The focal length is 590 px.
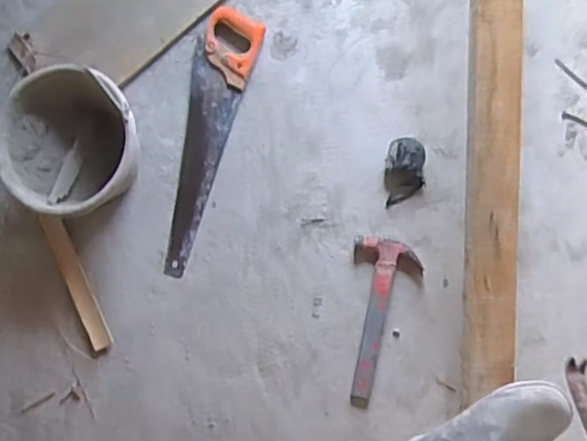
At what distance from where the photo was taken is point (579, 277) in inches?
40.58

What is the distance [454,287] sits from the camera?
1.038m

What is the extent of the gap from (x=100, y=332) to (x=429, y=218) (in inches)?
24.49

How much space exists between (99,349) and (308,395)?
38.4 centimetres

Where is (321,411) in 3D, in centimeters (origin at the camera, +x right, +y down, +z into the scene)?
(4.8, 33.5, 103.6)

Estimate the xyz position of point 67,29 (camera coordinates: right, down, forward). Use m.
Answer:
(-0.424, -0.357, 1.100)

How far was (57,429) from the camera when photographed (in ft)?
3.391

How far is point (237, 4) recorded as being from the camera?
3.571 feet

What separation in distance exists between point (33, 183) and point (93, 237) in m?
0.153

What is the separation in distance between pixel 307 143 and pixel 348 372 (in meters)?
0.413

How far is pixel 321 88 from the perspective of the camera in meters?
1.086

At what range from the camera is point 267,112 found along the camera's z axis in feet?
3.553

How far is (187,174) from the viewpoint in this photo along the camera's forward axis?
107.5 cm

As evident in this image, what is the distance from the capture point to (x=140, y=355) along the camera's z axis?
1.047m

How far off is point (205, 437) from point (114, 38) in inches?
29.24

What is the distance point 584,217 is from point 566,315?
0.553 feet

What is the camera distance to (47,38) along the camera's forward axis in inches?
42.96

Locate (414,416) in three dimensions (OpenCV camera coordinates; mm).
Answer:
(208, 337, 1025)
